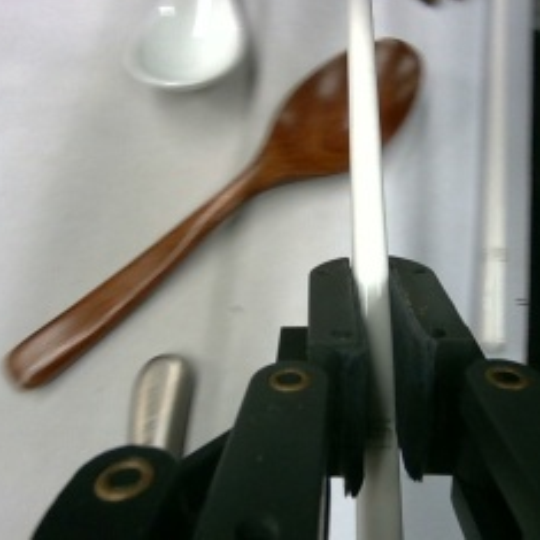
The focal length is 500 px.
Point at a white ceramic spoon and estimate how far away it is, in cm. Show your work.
Location: (184, 42)
Endpoints: (136, 40), (247, 40)
Size in the image = 247 − 136 = 111 px
Actual size ≈ 4.3 cm
Depth = focal length × actual size ÷ size in the image = 500 × 4.3 ÷ 111 = 19.4 cm
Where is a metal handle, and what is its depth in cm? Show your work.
Location: (157, 396)
Endpoints: (131, 398), (190, 407)
Size in the image = √((190 − 131)² + (407 − 398)²) = 60 px
Actual size ≈ 2.0 cm
Depth = focal length × actual size ÷ size in the image = 500 × 2.0 ÷ 60 = 16.7 cm
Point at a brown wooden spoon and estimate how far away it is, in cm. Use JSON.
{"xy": [219, 205], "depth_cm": 17.6}
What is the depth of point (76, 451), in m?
0.163
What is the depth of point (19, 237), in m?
0.185
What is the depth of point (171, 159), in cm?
19.4
